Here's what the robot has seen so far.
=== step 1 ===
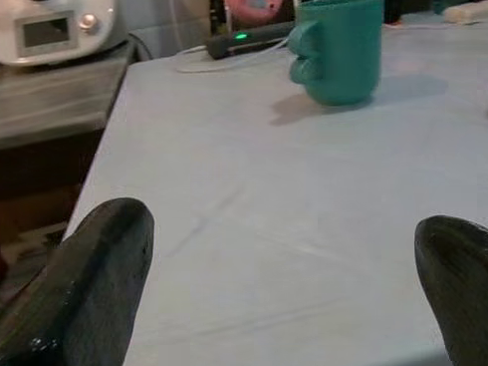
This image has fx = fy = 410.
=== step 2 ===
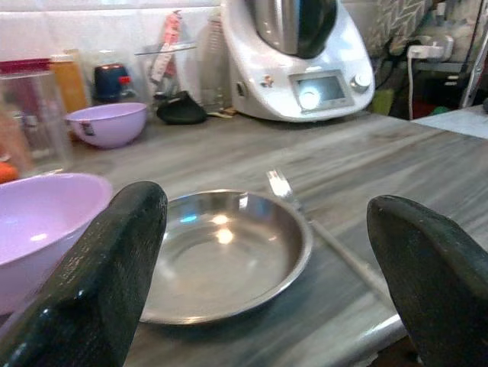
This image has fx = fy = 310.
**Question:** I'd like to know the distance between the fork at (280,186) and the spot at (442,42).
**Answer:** The actual distance between the fork at (280,186) and the spot at (442,42) is close to 66.4 centimetres.

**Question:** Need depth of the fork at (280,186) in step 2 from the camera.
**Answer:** From the lens, the fork at (280,186) in step 2 is about 38.5 centimetres away.

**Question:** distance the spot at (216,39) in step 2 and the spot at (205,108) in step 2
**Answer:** Between the spot at (216,39) in step 2 and the spot at (205,108) in step 2, the distance is 15.9 centimetres.

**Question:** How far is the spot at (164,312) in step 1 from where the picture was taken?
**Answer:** The spot at (164,312) in step 1 lies at roughly 18.7 centimetres from the camera.

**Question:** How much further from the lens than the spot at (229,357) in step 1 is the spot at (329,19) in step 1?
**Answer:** From the camera, the spot at (329,19) in step 1 is more distant than the spot at (229,357) in step 1 by 18.9 centimetres.

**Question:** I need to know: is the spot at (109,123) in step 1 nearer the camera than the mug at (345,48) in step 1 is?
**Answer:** No.

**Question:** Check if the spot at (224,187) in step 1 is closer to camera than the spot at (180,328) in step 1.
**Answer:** No.

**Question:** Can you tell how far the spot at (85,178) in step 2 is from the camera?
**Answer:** The depth at the spot at (85,178) in step 2 is 28.2 centimetres.

